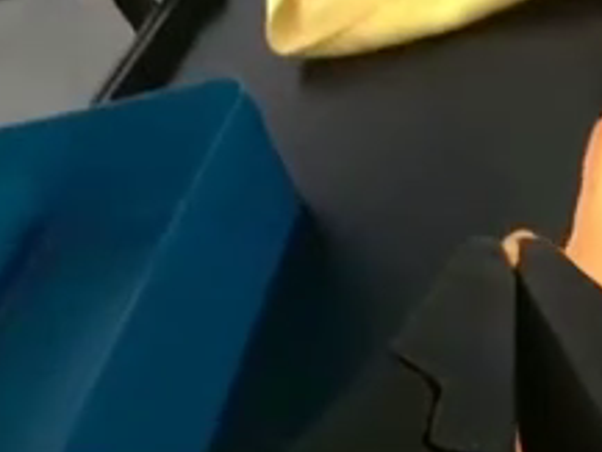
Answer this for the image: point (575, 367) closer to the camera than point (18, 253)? yes
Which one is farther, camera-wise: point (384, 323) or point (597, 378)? Point (384, 323) is deeper.
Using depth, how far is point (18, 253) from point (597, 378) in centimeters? They're about 47.2 cm apart.
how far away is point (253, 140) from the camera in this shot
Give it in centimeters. 38.9 cm from the camera.
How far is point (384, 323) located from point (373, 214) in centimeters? Approximately 6.2 cm.
